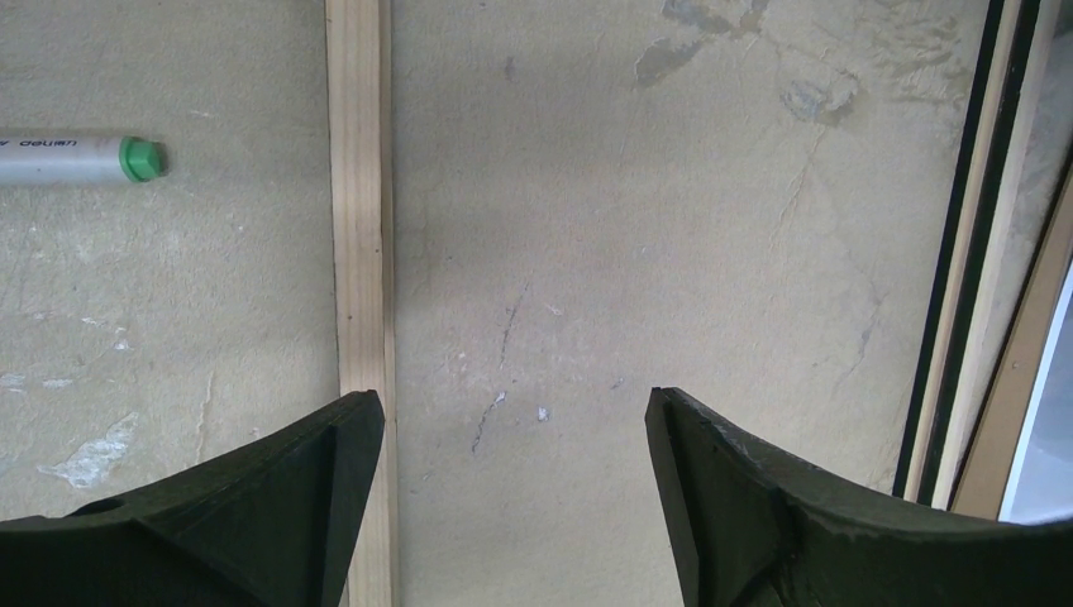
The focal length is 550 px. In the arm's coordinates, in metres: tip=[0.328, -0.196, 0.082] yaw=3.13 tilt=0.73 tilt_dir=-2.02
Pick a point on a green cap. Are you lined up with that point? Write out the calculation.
Green cap: at (139, 152)
Where the gripper would land if it went straight down: (460, 342)
Gap right in the image ≈ -0.095 m
Gap up in the image ≈ 0.067 m
Image right, in the arm's axes = (cos(yaw), sin(yaw)) = (cos(3.13), sin(3.13)) = (-1.000, 0.012)
Image up, in the arm's axes = (-sin(yaw), cos(yaw)) = (-0.012, -1.000)
Move = gap right × image right + gap up × image up = -0.095 × (-1.000, 0.012) + 0.067 × (-0.012, -1.000) = (0.094, -0.068) m
Target = tip + move = (0.328, -0.196) + (0.094, -0.068) = (0.422, -0.264) m
Distance to move = √(0.094² + (-0.068)²) = 0.116 m
Lined up (within 0.02 m)? 0.116 ≥ 0.02, so no
